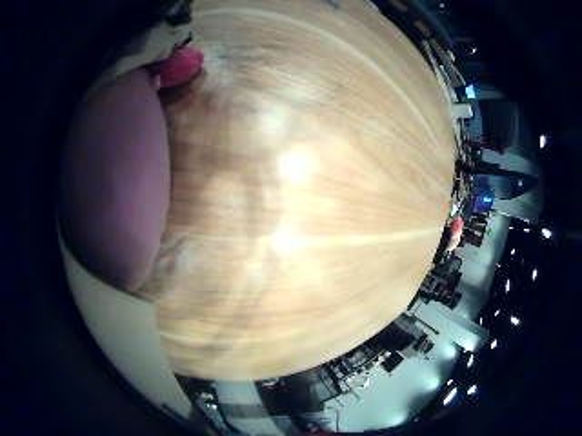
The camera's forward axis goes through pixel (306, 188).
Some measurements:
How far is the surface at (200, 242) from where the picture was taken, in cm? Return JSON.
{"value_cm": 6.0}
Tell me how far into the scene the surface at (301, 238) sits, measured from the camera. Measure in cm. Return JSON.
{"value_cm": 8.4}
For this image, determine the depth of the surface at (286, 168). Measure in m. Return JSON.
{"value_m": 0.072}
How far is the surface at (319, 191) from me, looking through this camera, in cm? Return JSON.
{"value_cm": 8.2}
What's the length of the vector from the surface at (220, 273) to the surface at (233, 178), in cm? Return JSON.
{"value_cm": 5.7}
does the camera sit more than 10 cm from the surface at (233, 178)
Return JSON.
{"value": false}
